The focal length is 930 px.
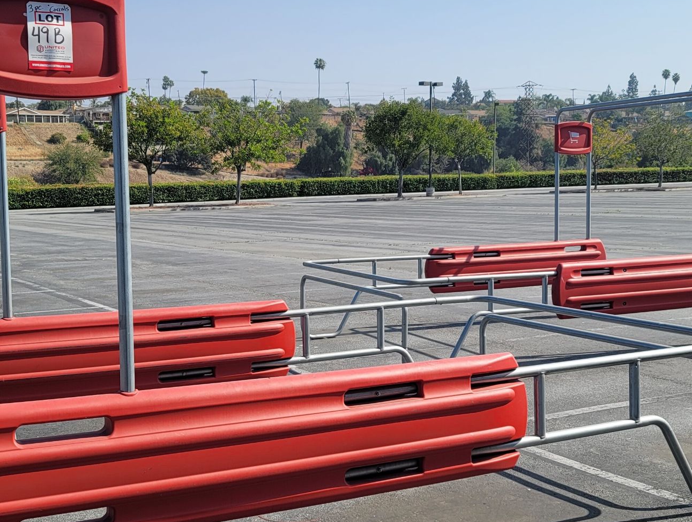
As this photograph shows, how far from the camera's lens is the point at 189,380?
586 centimetres

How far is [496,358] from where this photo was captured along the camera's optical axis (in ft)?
14.8

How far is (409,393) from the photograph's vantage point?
13.9 feet

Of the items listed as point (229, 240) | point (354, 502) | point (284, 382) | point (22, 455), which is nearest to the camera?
point (22, 455)

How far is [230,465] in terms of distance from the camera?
3.69m

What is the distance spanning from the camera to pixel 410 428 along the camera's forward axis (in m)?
4.14

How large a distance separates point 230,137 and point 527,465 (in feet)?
168

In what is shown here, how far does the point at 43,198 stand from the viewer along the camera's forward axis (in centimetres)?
5464

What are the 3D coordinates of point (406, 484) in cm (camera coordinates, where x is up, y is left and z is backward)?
(-100, -27, -417)

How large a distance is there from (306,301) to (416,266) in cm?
510

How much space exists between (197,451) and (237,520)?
4.66 feet

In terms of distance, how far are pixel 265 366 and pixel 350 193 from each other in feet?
199

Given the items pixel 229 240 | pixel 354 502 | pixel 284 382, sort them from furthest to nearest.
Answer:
pixel 229 240, pixel 354 502, pixel 284 382

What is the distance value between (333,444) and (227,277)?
12.4m

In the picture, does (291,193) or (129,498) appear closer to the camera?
(129,498)

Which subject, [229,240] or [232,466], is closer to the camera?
[232,466]

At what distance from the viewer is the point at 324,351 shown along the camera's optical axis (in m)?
9.55

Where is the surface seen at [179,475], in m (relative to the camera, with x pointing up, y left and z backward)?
(-0.83, 0.65, -3.59)

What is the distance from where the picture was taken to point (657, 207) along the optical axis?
132 feet

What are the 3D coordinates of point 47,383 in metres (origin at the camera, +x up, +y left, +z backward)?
(-0.73, 1.78, -5.47)

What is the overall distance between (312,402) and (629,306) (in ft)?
20.1

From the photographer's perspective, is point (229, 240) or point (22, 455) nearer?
point (22, 455)

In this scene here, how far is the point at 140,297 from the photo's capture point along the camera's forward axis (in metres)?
13.5
